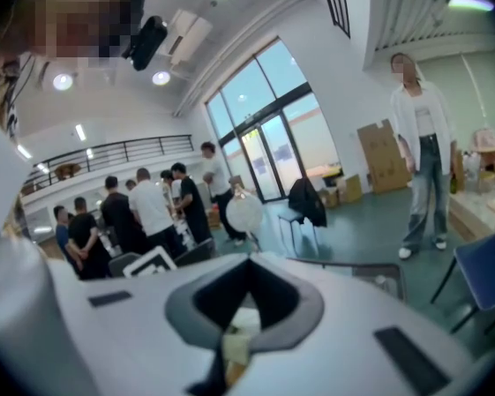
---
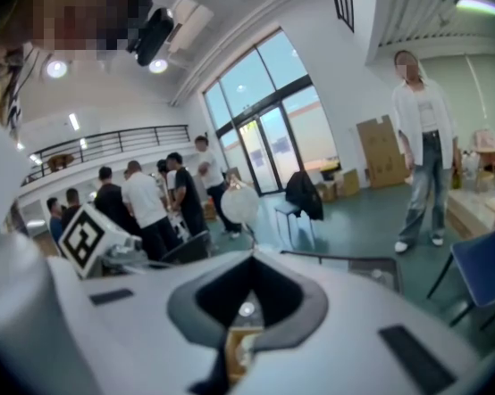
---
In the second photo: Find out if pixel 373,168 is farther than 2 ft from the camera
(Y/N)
Y.
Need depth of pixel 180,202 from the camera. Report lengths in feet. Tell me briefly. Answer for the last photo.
5.7 ft from the camera.
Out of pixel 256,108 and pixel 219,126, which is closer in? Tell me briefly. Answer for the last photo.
Pixel 256,108.
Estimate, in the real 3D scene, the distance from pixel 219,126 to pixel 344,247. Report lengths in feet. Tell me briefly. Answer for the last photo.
Around 15.4 ft, point to point.
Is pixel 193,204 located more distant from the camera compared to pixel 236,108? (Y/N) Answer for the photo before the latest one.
N.
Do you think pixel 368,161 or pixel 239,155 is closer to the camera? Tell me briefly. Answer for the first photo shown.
The closer one is pixel 368,161.
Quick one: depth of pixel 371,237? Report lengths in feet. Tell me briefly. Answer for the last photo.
Estimated at 3.6 ft.
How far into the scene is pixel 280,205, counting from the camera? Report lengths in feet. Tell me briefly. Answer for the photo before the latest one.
Pixel 280,205 sits about 11.2 ft away.
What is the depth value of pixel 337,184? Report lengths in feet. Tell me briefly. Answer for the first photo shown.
It's 7.2 ft away.
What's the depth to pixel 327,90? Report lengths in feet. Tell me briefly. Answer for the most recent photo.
About 6.4 ft from the camera.
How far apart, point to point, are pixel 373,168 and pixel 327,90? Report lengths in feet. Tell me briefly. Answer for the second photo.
I'd say 5.7 ft.
